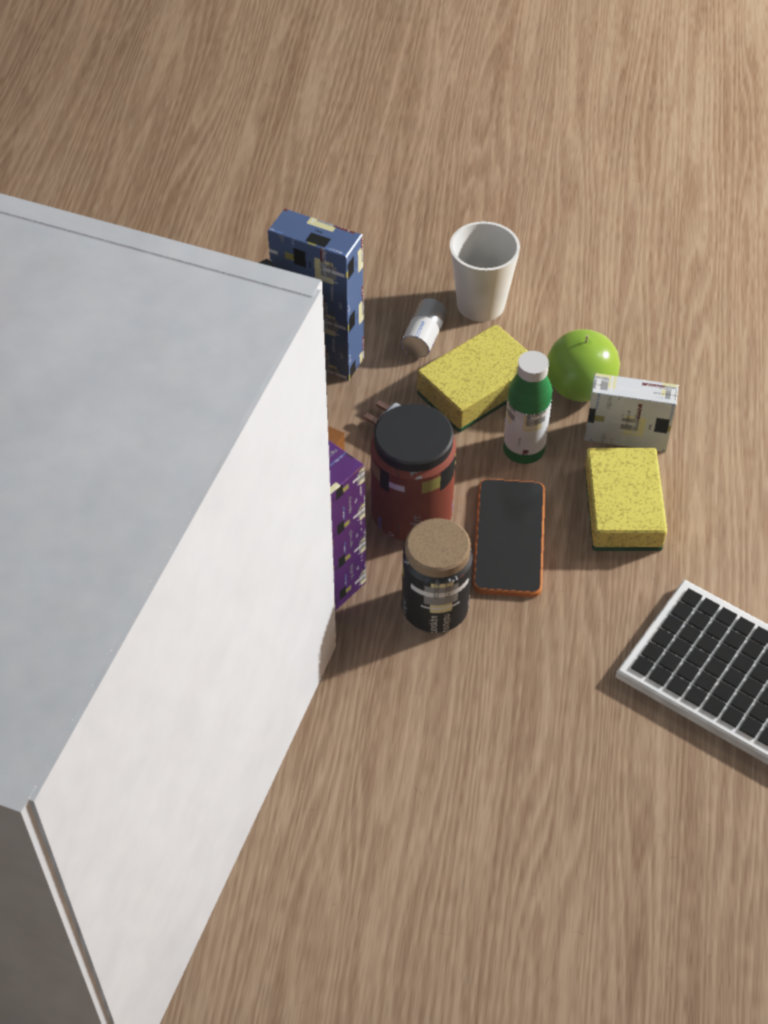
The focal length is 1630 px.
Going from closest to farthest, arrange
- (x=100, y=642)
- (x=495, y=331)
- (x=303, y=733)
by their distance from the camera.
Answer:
(x=100, y=642), (x=303, y=733), (x=495, y=331)

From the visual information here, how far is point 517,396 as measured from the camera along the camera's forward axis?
1.63m

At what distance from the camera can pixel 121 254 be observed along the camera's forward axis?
3.949 ft

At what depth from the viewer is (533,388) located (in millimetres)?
1615

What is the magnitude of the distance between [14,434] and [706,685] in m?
0.72

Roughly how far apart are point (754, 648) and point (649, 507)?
0.586 feet

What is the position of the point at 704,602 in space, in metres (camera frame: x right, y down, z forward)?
(0.310, 0.088, 1.573)

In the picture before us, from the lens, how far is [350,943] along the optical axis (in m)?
1.38

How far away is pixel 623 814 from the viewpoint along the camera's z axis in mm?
1454

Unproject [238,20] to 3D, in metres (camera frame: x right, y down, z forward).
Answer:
(-0.193, -0.653, 2.159)

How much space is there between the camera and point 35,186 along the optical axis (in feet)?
6.43

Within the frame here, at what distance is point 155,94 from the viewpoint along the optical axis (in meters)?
2.06

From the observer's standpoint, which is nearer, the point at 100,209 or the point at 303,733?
the point at 303,733

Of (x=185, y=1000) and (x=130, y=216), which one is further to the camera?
(x=130, y=216)

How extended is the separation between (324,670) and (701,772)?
1.188 feet

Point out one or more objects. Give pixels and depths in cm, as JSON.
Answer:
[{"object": "box", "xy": [631, 412], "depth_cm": 167.0}, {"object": "jar", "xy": [411, 468], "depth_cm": 154.3}]

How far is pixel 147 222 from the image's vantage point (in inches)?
75.64

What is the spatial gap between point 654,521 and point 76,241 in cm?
67.2
